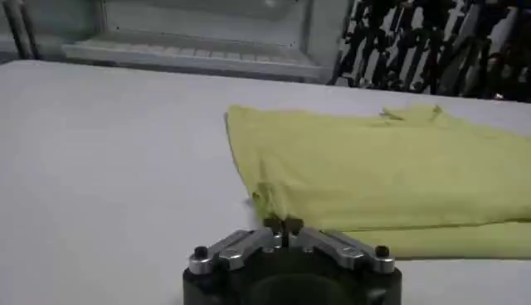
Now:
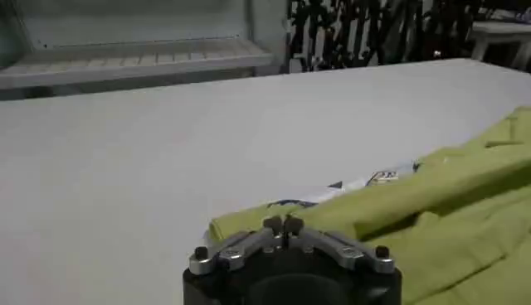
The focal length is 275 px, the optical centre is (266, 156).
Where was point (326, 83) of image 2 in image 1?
[369, 100]
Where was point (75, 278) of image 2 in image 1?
[92, 216]
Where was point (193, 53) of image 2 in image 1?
[245, 54]
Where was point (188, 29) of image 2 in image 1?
[246, 32]
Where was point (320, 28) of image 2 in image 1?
[375, 51]
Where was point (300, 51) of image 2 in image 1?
[350, 71]
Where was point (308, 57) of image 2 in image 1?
[356, 78]
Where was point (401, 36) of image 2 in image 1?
[461, 72]
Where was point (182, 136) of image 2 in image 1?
[217, 120]
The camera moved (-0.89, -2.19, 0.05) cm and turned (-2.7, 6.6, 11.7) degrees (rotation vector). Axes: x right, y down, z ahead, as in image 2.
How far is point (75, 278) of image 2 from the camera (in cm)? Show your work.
Match in image 1: (92, 216)
Lens distortion: small
With the camera's turn undone = (92, 216) rotated by (2.7, -6.6, -11.7) degrees = (63, 247)
Disparity in y = 247 − 278 = -31 px
Pixels from centre = 247 − 156 = 91 px
Depth = (focal length × move down − pixels from centre × move ahead) / disparity = (275 × (-2.19) − 91 × 0.05) / (-31) = (-602.25 − 4.55) / (-31) = -606.8 / (-31) = 19.6 cm
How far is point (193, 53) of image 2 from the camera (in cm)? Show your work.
Match in image 1: (245, 54)
Lens distortion: small
With the camera's turn undone = (245, 54) rotated by (2.7, -6.6, -11.7) degrees = (190, 47)
Disparity in y = 47 − 53 = -6 px, too small to triangulate
Depth by eye ≈ 105.4 cm
